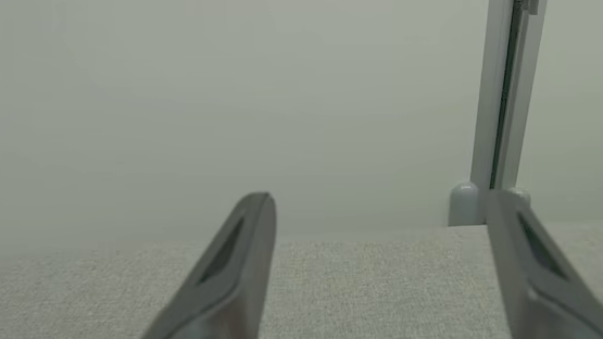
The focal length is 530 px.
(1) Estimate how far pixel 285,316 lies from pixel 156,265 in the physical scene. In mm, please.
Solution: Estimated: 115 millimeters.
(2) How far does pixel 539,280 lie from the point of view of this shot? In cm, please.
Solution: 7.6 centimeters or so.
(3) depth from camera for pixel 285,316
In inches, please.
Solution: Looks like 12.3 inches.
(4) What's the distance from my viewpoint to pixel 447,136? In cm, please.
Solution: Around 67.9 centimeters.
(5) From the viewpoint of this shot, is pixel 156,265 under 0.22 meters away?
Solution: No.
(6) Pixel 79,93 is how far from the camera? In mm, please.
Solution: 669 millimeters, roughly.
